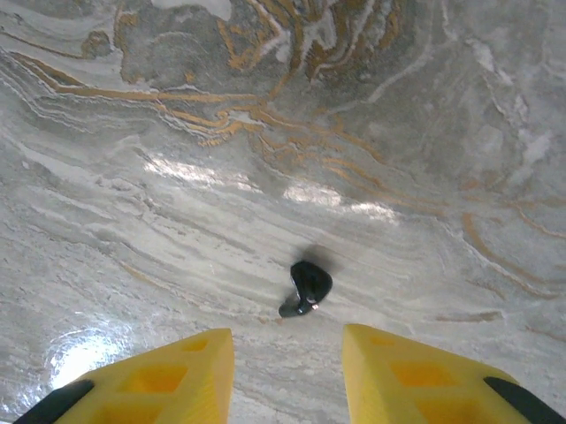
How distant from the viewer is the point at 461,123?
0.10 meters

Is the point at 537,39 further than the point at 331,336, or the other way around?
the point at 331,336

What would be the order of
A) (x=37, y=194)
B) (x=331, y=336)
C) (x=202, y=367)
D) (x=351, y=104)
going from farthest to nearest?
(x=331, y=336), (x=37, y=194), (x=351, y=104), (x=202, y=367)

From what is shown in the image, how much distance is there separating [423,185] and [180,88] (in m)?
0.08

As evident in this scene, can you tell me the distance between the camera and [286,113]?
0.10 metres

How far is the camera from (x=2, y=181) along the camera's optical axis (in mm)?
129

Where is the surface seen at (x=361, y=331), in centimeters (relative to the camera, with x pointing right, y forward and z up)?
(1.9, 8.5, -3.0)

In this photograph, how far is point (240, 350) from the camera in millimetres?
168

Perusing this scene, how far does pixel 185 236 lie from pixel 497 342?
5.30 inches

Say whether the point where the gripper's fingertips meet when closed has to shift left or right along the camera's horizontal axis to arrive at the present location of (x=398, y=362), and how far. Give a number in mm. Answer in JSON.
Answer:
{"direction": "right", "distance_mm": 22}

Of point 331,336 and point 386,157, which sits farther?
point 331,336

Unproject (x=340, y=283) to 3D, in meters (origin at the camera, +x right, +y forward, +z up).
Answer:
(0.022, 0.135, -0.028)

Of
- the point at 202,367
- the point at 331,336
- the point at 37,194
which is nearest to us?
the point at 202,367

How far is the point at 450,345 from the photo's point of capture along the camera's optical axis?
0.482 ft

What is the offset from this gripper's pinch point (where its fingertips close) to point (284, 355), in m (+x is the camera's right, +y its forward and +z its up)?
(-0.001, 0.072, -0.034)

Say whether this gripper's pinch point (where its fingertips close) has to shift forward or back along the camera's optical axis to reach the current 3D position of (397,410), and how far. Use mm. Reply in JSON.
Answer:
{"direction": "back", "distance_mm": 39}

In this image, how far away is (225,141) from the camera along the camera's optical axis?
0.356 ft

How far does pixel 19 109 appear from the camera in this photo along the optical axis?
0.11 meters

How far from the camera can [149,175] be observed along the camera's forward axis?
0.391 ft

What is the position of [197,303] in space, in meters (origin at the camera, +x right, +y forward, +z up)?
(-0.039, 0.153, -0.041)

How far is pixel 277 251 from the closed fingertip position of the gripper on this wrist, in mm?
42

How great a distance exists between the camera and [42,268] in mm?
153

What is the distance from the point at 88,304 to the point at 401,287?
14.3 cm

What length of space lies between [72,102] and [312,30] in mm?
77

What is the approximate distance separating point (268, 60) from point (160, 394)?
0.08m

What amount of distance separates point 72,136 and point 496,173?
0.447 ft

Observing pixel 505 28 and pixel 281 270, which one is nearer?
pixel 505 28
